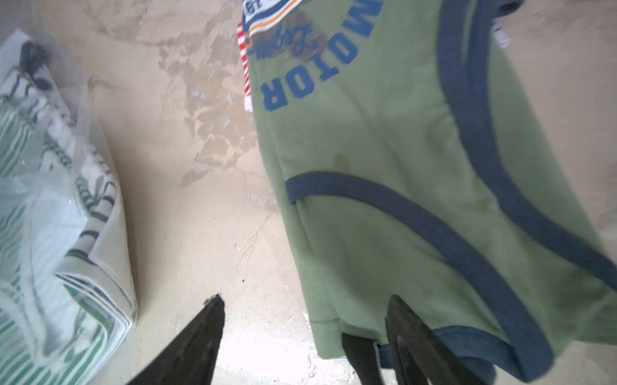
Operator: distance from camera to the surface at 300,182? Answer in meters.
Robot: 0.166
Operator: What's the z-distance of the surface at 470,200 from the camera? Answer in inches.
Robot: 5.8
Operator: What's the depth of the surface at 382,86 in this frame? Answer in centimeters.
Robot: 17.6
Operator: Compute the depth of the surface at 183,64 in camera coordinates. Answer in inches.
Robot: 9.9
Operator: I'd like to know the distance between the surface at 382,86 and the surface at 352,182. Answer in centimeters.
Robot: 8.0
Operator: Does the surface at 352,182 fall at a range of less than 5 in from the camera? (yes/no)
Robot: No
